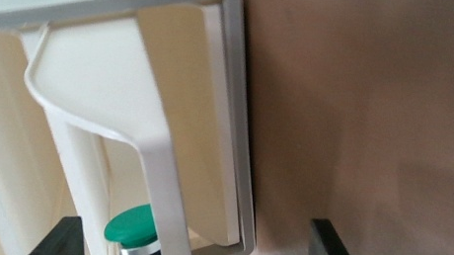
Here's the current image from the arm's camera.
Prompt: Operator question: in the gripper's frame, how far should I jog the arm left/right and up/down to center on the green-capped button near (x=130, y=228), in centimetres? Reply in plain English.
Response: The in-plane displacement from the gripper axis to the green-capped button near (x=130, y=228) amounts to 5 centimetres left and 3 centimetres down.

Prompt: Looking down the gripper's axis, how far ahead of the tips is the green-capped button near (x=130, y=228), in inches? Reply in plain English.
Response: The remaining forward travel before the fingers are even with the green-capped button near (x=130, y=228) is 3 inches.

